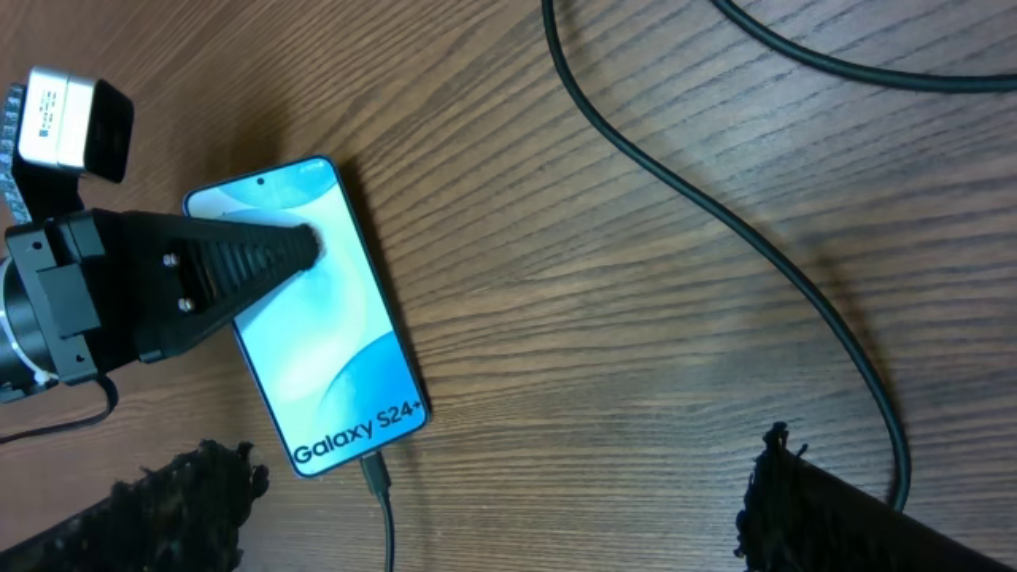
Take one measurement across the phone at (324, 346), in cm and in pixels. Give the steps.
Real size ≈ 15.9 cm
Edges: (253, 173), (368, 451)
Apparent size = √((368 − 253)² + (451 − 173)²) = 301 px
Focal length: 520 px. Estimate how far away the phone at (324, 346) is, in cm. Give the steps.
Depth = focal length × real size / apparent size = 520 × 15.9 / 301 = 27.5 cm
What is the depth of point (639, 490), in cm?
24.2
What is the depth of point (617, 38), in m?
0.21
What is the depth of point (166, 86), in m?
0.36
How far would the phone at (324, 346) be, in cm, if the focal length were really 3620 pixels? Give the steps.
Depth = focal length × real size / apparent size = 3620 × 15.9 / 301 = 191.2 cm
